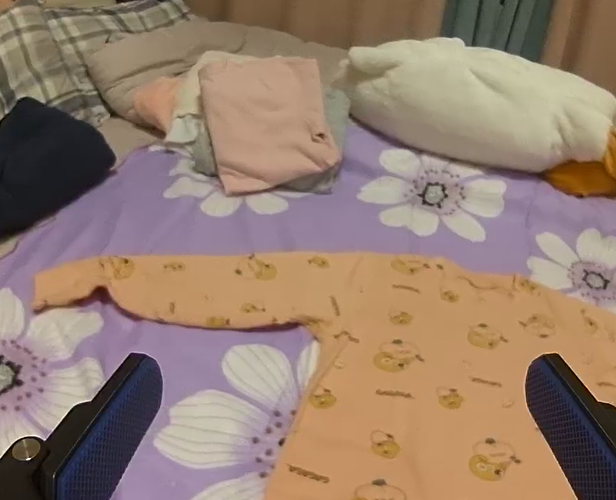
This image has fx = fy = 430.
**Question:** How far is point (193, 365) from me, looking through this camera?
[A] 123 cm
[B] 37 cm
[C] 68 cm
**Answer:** B

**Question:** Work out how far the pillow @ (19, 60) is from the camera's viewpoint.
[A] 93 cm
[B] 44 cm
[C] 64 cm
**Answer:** C

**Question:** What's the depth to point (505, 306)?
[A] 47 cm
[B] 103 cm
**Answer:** A

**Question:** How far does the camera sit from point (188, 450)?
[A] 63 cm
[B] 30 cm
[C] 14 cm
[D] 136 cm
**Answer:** B

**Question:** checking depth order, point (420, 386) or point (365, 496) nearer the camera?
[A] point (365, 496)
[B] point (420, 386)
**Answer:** A

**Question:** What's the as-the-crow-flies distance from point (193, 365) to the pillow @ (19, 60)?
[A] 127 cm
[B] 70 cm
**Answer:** B

